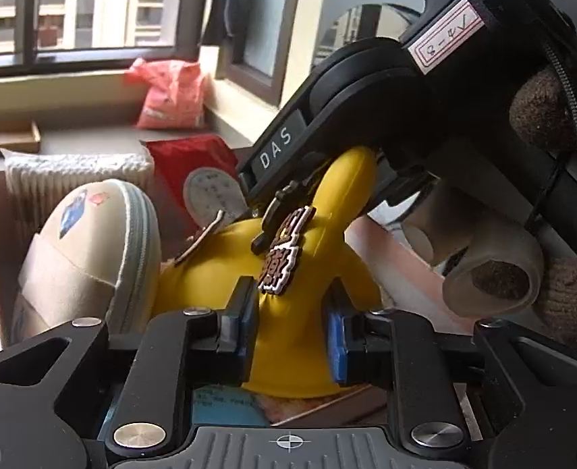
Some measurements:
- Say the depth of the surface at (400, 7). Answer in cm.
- 99.5 cm
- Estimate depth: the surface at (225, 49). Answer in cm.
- 176.6 cm
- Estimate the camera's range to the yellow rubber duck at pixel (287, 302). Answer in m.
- 0.128 m
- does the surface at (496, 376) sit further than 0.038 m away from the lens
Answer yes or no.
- yes
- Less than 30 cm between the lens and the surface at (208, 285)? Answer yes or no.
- yes
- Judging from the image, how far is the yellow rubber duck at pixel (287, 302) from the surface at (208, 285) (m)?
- 0.062 m
